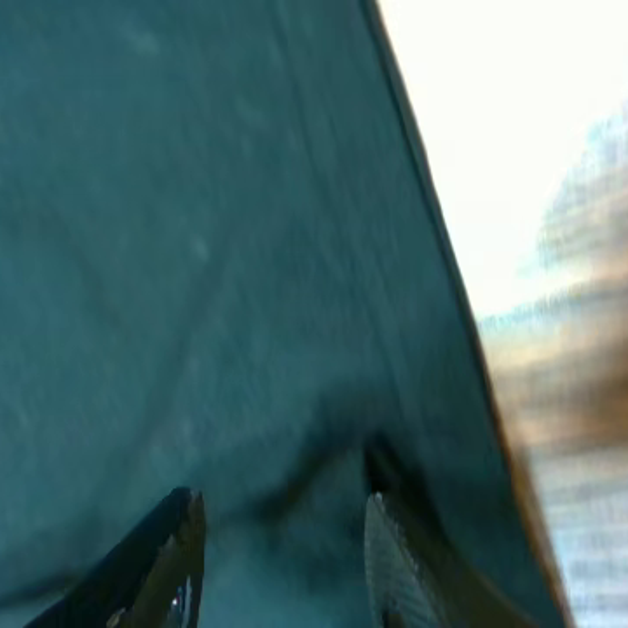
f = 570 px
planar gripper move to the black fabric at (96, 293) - 51mm to the left, 12mm up
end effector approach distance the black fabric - 69mm
